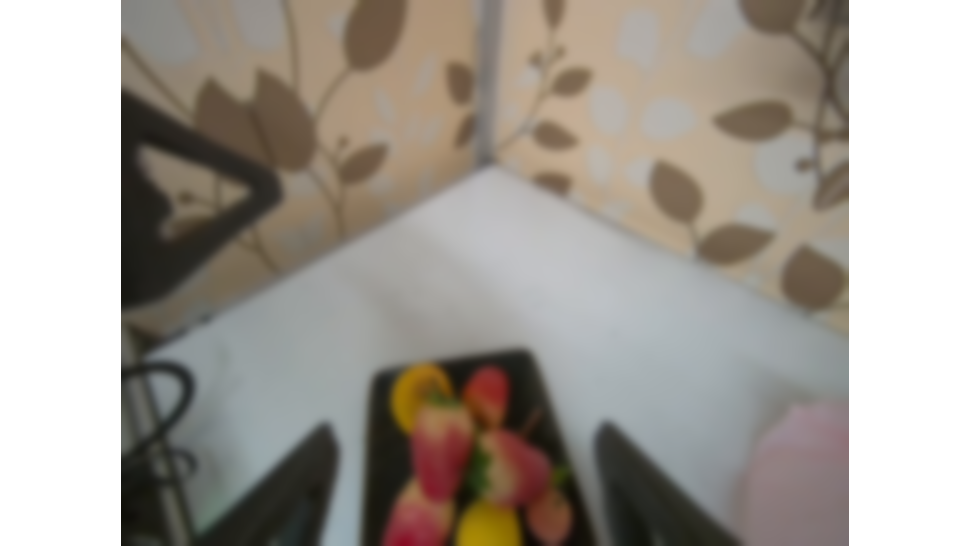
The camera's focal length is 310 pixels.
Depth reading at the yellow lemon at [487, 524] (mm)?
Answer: The camera is 251mm from the yellow lemon at [487, 524].
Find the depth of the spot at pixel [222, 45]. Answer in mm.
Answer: The depth is 340mm.
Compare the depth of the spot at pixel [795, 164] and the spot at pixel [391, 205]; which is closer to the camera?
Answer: It's the spot at pixel [795, 164].
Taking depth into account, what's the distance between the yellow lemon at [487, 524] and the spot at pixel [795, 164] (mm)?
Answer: 573mm
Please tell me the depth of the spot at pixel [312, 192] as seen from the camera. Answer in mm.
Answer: 511mm or so.
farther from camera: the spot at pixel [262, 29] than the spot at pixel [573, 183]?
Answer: No
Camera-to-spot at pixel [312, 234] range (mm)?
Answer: Roughly 550mm from the viewpoint.
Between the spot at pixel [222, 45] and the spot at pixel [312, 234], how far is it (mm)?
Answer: Approximately 281mm.
